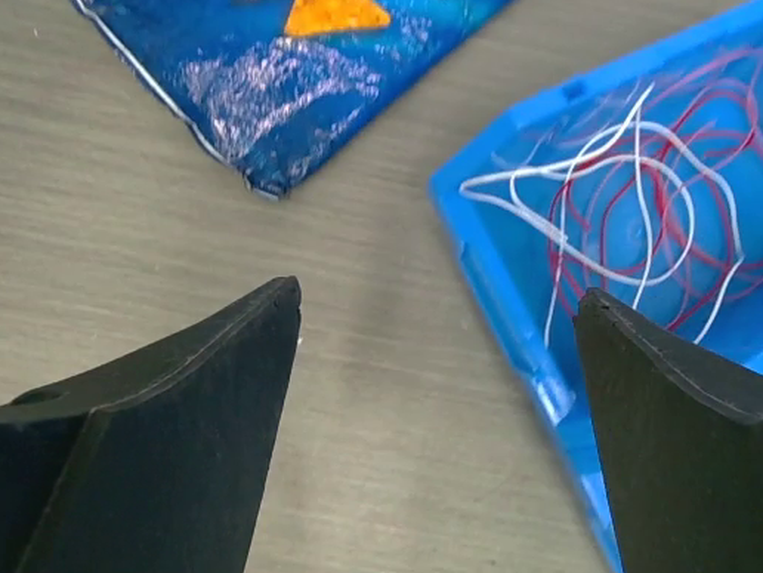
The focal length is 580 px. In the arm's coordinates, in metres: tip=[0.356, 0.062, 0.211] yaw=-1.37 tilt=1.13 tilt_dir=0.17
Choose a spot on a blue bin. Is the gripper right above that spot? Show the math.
Blue bin: at (506, 302)
Spot straight below the gripper: (415, 341)
Error right in the image ~ 0.044 m
Error up in the image ~ 0.017 m
Image right, in the arm's axes = (cos(yaw), sin(yaw)) = (cos(-1.37), sin(-1.37)) = (0.199, -0.980)
Image up, in the arm's axes = (-sin(yaw), cos(yaw)) = (0.980, 0.199)
Move = error right * image right + error up * image up = 0.044 * (0.199, -0.980) + 0.017 * (0.980, 0.199) = (0.025, -0.040) m
New position = tip + move = (0.356, 0.062) + (0.025, -0.040) = (0.381, 0.022) m
Distance to move = sqrt(0.025**2 + (-0.040)**2) = 0.047 m
Lined up (within 0.02 m)? 0.047 >= 0.02, so no
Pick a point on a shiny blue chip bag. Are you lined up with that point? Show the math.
Shiny blue chip bag: at (340, 6)
Spot straight below the gripper: (415, 341)
Error right in the image ~ -0.050 m
Error up in the image ~ 0.192 m
Image right, in the arm's axes = (cos(yaw), sin(yaw)) = (cos(-1.37), sin(-1.37)) = (0.199, -0.980)
Image up, in the arm's axes = (-sin(yaw), cos(yaw)) = (0.980, 0.199)
Move = error right * image right + error up * image up = -0.050 * (0.199, -0.980) + 0.192 * (0.980, 0.199) = (0.178, 0.087) m
New position = tip + move = (0.356, 0.062) + (0.178, 0.087) = (0.534, 0.149) m
Distance to move = sqrt(0.178**2 + 0.087**2) = 0.198 m
Lined up (within 0.02 m)? 0.198 >= 0.02, so no
